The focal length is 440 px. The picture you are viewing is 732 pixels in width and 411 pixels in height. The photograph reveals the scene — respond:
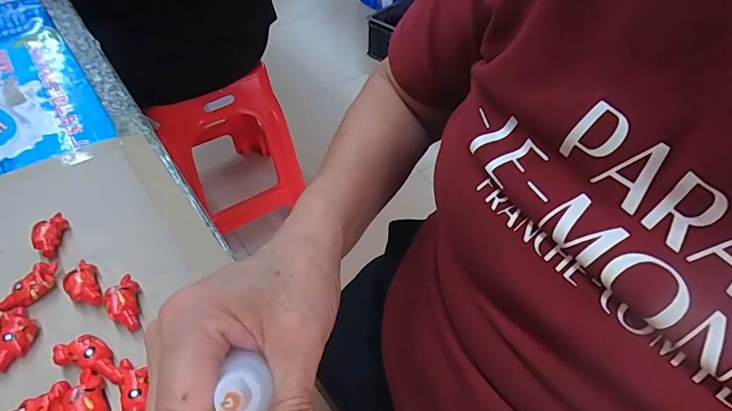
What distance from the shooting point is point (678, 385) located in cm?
17.4

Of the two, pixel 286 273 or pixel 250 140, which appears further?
pixel 250 140

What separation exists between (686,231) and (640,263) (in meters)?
0.02

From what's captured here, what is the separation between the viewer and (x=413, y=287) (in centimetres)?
33.2

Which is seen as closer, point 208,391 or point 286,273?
point 208,391

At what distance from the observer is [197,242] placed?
326 mm

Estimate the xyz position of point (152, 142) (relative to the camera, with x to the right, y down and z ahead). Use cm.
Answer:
(-19.9, -5.9, 40.9)

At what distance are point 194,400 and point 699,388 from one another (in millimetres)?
188

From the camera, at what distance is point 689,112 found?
6.32 inches

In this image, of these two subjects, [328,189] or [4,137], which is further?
[4,137]

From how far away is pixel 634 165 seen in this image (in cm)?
18.1

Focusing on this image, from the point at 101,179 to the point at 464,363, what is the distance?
1.053 ft

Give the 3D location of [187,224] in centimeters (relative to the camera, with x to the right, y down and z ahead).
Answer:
(-13.7, 1.4, 33.7)

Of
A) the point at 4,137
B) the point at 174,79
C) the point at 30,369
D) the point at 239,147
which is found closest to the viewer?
the point at 30,369

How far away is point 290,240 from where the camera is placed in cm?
21.7

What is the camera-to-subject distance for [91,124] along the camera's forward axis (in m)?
0.41

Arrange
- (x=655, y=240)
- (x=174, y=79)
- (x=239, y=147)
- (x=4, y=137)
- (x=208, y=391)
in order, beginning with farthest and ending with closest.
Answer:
1. (x=239, y=147)
2. (x=174, y=79)
3. (x=4, y=137)
4. (x=655, y=240)
5. (x=208, y=391)

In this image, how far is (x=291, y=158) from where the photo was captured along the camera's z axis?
1204 mm

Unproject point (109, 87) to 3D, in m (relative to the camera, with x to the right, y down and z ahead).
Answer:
(-0.273, -0.126, 0.468)

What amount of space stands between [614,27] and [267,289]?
17.8 cm

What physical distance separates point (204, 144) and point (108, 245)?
3.604 feet

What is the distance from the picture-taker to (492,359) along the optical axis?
0.838 ft
